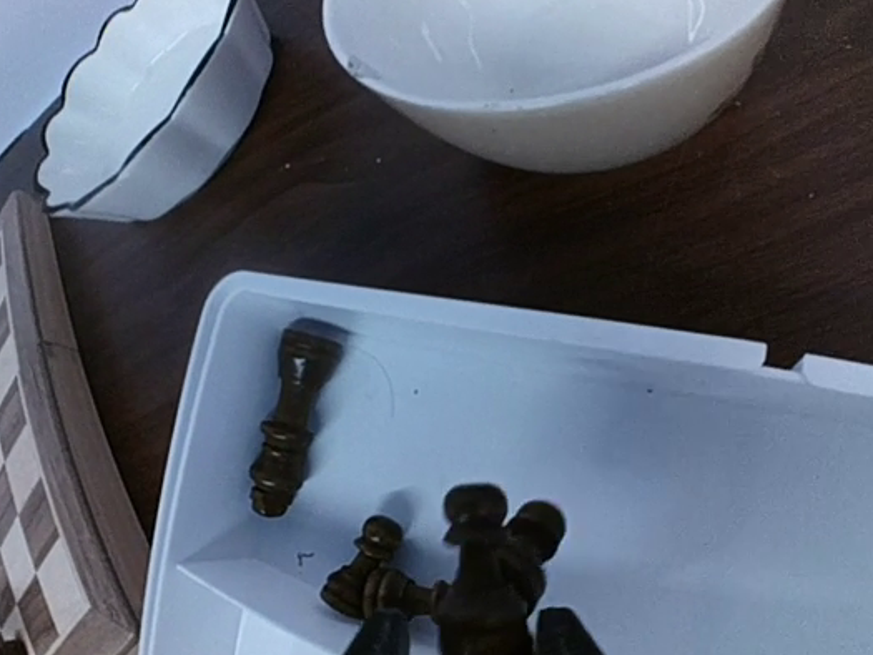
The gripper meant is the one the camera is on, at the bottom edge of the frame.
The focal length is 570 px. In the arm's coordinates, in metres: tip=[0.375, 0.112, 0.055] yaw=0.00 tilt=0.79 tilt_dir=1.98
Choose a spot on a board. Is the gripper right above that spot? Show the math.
Board: pixel (34, 546)
Going straight down, the gripper lands at: (536, 599)
Error right in the image: about -0.205 m
Error up in the image: about -0.004 m
Image right, in the arm's axes = (cos(yaw), sin(yaw)) = (cos(0.00), sin(0.00)) = (1.000, 0.000)
Image up, in the arm's axes = (-sin(yaw), cos(yaw)) = (0.000, 1.000)
Move = error right * image right + error up * image up = -0.205 * (1.000, 0.000) + (-0.004) * (0.000, 1.000) = (-0.205, -0.004) m
Goal = tip + move = (0.375, 0.112) + (-0.205, -0.004) = (0.170, 0.108) m
Length of the move = sqrt((-0.205)^2 + (-0.004)^2) = 0.205 m
Lined up (within 0.02 m)? 0.205 >= 0.02, so no
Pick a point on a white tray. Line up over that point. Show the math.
White tray: pixel (770, 559)
Going straight down, the gripper lands at: (536, 599)
Error right in the image: about 0.058 m
Error up in the image: about 0.006 m
Image right, in the arm's axes = (cos(yaw), sin(yaw)) = (cos(0.00), sin(0.00)) = (1.000, 0.000)
Image up, in the arm's axes = (-sin(yaw), cos(yaw)) = (0.000, 1.000)
Move = error right * image right + error up * image up = 0.058 * (1.000, 0.000) + 0.006 * (0.000, 1.000) = (0.058, 0.006) m
Goal = tip + move = (0.375, 0.112) + (0.058, 0.006) = (0.433, 0.118) m
Length of the move = sqrt(0.058^2 + 0.006^2) = 0.058 m
Lined up to begin with (within 0.02 m)? 0.058 >= 0.02, so no
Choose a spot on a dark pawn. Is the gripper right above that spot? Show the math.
Dark pawn: pixel (378, 542)
Going straight down, the gripper lands at: (536, 599)
Error right in the image: about -0.039 m
Error up in the image: about 0.014 m
Image right, in the arm's axes = (cos(yaw), sin(yaw)) = (cos(0.00), sin(0.00)) = (1.000, 0.000)
Image up, in the arm's axes = (-sin(yaw), cos(yaw)) = (0.000, 1.000)
Move = error right * image right + error up * image up = -0.039 * (1.000, 0.000) + 0.014 * (0.000, 1.000) = (-0.039, 0.014) m
Goal = tip + move = (0.375, 0.112) + (-0.039, 0.014) = (0.336, 0.126) m
Length of the move = sqrt((-0.039)^2 + 0.014^2) = 0.041 m
Lined up (within 0.02 m)? 0.041 >= 0.02, so no
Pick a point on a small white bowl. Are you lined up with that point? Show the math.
Small white bowl: pixel (544, 55)
Going straight down, the gripper lands at: (536, 599)
Error right in the image: about 0.016 m
Error up in the image: about 0.152 m
Image right, in the arm's axes = (cos(yaw), sin(yaw)) = (cos(0.00), sin(0.00)) = (1.000, 0.000)
Image up, in the arm's axes = (-sin(yaw), cos(yaw)) = (0.000, 1.000)
Move = error right * image right + error up * image up = 0.016 * (1.000, 0.000) + 0.152 * (0.000, 1.000) = (0.016, 0.152) m
Goal = tip + move = (0.375, 0.112) + (0.016, 0.152) = (0.391, 0.264) m
Length of the move = sqrt(0.016^2 + 0.152^2) = 0.153 m
Lined up (within 0.02 m)? 0.153 >= 0.02, so no
